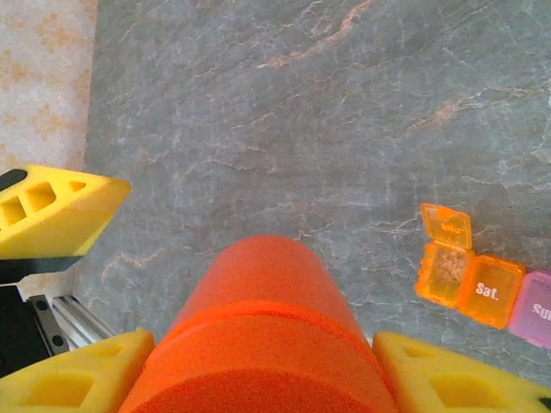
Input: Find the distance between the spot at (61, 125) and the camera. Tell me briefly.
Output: Roughly 0.663 m from the viewpoint.
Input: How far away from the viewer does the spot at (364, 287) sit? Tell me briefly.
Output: Close to 0.319 m.
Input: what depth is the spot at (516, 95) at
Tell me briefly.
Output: Roughly 0.249 m.
